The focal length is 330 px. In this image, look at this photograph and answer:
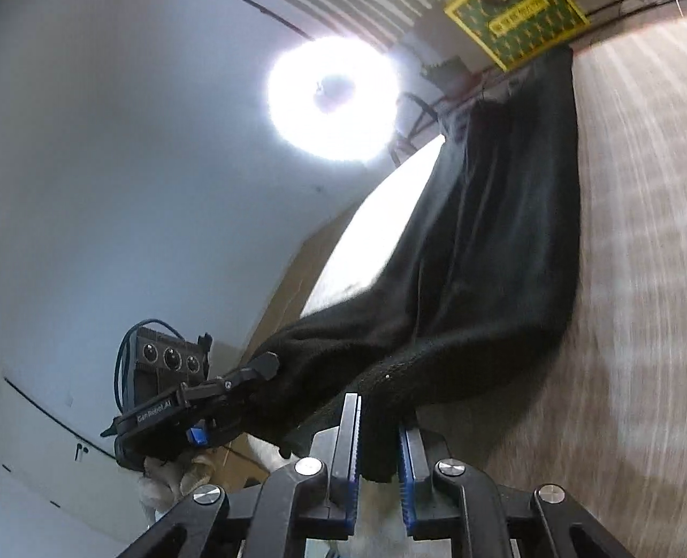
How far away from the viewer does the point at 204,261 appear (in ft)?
8.71

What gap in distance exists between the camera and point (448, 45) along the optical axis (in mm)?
898

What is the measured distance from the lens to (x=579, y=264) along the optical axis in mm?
165

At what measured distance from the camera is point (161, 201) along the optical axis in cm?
253.5

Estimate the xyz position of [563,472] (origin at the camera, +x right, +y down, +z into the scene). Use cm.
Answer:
(9.6, 8.3, 10.4)

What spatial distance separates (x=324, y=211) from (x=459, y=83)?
5.861 feet

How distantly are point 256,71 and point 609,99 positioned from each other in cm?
206.0

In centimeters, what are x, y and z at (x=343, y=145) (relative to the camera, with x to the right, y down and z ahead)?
(-0.5, -33.1, 77.4)

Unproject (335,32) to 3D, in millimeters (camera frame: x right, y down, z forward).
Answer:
(-49, -893, 952)

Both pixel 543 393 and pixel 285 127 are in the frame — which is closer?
pixel 543 393

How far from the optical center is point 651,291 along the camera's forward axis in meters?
0.11

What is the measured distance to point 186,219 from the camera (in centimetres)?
262.8

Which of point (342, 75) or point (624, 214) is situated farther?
point (342, 75)

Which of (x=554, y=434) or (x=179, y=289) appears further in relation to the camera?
(x=179, y=289)

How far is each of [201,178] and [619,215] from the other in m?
3.02

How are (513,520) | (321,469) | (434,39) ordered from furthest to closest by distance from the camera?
(434,39)
(321,469)
(513,520)

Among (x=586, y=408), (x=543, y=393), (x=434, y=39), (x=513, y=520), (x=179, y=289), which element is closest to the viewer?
(x=513, y=520)

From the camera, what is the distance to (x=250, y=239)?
2.86m

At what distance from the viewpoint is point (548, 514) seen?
48mm

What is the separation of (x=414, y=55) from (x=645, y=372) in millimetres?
1234

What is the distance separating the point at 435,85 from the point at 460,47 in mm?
208

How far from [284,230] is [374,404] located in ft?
9.68

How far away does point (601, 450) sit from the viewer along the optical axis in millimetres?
93
